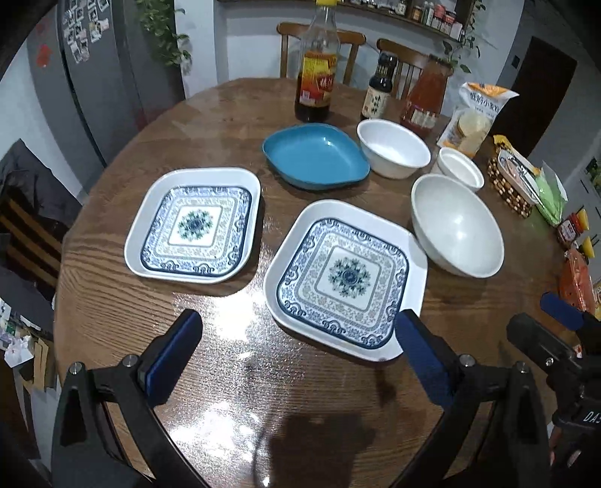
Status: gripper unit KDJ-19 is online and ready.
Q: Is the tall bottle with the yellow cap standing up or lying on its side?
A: The bottle with the yellow cap is standing upright.
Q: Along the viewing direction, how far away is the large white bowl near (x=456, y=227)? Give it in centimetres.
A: Estimated at 25.5 cm.
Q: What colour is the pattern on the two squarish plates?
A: The pattern on the plates is blue.
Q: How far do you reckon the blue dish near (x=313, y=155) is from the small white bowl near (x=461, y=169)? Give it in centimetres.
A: approx 23.4 cm
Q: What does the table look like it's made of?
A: Polished brown wood
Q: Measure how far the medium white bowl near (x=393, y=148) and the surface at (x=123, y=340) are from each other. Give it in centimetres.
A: It comes to 43.9 cm.
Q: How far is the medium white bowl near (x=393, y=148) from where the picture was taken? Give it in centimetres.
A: It's roughly 32.7 cm from the lens.
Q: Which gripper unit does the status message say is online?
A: The status message says gripper unit KDJ-19 is online.
